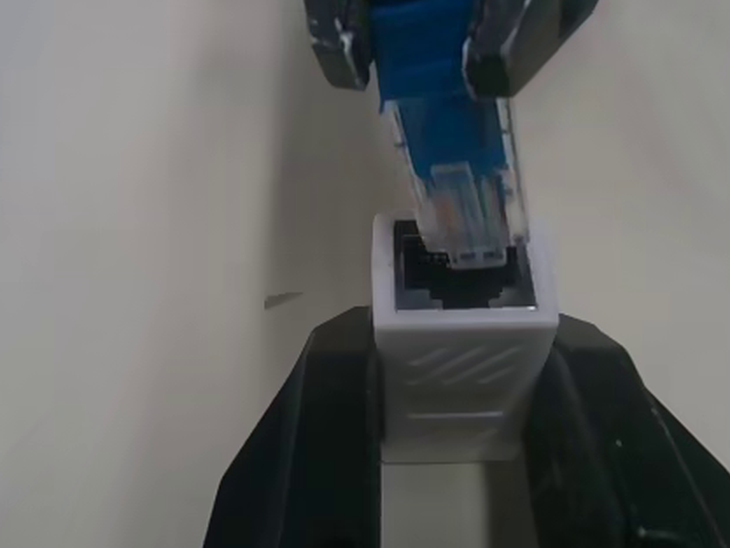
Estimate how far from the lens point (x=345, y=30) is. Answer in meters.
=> Maybe 0.062 m.
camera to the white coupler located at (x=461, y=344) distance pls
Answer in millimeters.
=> It's about 77 mm away.
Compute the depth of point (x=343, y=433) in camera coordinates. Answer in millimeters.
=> It's roughly 67 mm from the lens.
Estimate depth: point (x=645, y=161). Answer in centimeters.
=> Around 13.0 cm.
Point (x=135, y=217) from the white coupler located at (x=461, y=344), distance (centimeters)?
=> Close to 7.8 cm.
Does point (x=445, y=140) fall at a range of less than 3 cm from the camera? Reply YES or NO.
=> NO
